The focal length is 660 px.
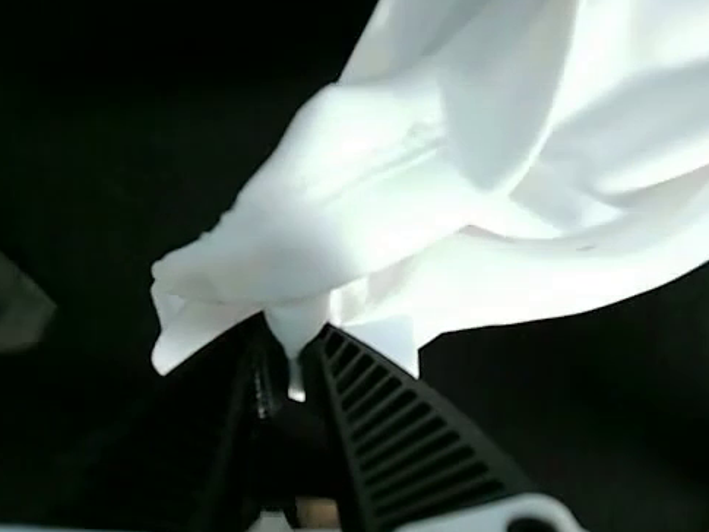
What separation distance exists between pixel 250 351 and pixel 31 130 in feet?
0.493

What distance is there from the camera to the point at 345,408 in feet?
0.347

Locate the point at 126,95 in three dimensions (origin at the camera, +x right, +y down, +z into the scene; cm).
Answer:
(-7.6, -5.7, 22.0)

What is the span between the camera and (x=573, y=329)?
23.5 centimetres

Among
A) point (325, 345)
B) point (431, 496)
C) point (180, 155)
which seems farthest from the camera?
point (180, 155)

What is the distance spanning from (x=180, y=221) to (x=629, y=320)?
0.526 ft

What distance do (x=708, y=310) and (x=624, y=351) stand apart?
0.030 m

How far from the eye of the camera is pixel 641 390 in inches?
9.52

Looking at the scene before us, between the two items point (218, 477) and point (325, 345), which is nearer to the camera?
point (218, 477)

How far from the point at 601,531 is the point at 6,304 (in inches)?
9.46

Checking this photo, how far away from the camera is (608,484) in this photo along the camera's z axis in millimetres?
255

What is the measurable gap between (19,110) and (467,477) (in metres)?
0.200

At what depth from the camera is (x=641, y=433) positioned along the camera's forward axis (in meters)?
0.247

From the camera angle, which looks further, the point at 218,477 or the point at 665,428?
the point at 665,428

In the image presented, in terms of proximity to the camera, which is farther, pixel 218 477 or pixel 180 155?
pixel 180 155

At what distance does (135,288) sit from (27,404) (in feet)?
0.223

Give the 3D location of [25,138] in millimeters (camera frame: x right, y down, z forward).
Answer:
(-112, -44, 225)

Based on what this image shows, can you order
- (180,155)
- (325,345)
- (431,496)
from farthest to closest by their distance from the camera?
(180,155), (325,345), (431,496)

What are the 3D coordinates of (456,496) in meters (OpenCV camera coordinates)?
(0.013, 0.029, 0.086)

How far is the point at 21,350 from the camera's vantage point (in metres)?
0.253

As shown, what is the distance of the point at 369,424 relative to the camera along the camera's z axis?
0.331 feet

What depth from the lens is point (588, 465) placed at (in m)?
0.253

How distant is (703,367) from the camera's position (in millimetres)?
237
